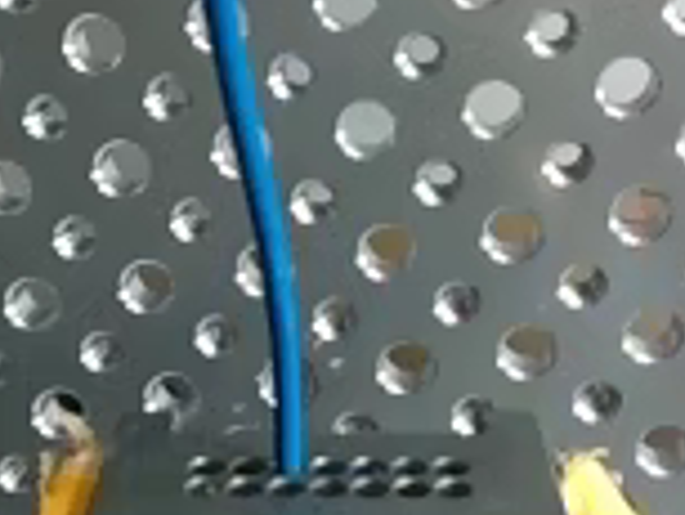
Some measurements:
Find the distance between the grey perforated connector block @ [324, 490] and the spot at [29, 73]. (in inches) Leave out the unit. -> 4.6
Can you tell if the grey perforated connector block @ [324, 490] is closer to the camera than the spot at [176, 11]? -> yes
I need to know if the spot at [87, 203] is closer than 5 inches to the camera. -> no
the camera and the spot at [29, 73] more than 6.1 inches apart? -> yes
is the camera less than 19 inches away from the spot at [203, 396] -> yes
